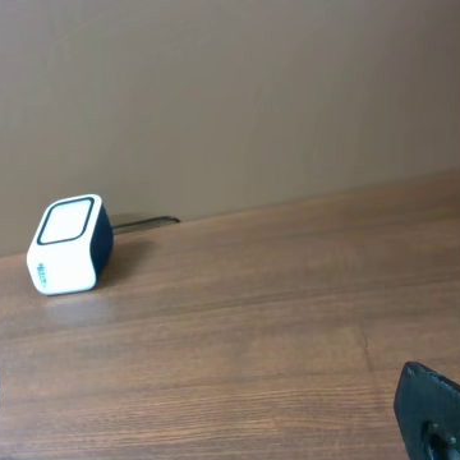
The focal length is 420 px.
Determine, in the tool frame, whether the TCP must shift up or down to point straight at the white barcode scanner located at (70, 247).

It's down in the gripper's frame.

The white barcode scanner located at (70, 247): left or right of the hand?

Looks like left.

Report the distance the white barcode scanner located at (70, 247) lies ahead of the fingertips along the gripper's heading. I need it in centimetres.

Estimated 38.2 cm.

